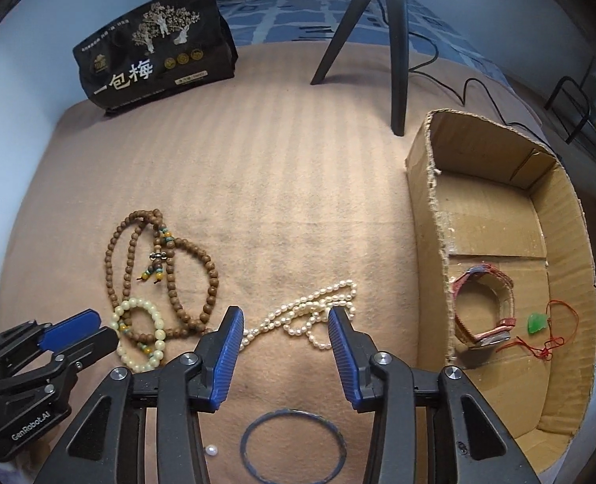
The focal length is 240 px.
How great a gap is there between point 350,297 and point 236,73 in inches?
12.39

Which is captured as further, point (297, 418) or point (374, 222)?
point (374, 222)

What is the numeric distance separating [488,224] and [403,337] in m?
0.118

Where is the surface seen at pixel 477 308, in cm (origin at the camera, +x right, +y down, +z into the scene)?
(13.1, 4.7, 13.6)

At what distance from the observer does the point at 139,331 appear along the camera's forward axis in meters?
0.152

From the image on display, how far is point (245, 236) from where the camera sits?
0.573 ft

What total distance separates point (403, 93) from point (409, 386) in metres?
0.232

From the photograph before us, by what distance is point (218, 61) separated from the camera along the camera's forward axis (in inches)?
9.35

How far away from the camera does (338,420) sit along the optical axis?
4.83 inches

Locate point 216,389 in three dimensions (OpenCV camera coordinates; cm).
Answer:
(-2.6, 4.8, 6.6)

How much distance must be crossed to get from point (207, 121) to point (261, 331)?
0.719 feet

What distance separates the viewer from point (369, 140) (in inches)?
8.01

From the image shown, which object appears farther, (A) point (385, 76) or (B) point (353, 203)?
(A) point (385, 76)

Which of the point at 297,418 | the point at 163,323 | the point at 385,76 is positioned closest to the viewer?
the point at 297,418

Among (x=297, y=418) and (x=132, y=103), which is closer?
(x=297, y=418)

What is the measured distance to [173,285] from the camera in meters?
0.162

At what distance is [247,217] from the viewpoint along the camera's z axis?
180mm

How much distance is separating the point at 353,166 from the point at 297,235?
0.078 meters

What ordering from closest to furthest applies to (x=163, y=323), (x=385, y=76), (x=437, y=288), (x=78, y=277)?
(x=437, y=288) < (x=163, y=323) < (x=78, y=277) < (x=385, y=76)

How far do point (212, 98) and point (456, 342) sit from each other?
13.54 inches

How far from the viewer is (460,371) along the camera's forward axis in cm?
6.6

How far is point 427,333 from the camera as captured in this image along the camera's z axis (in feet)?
0.391

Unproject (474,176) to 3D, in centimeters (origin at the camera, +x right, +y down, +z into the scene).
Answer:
(16.2, -6.1, 17.4)
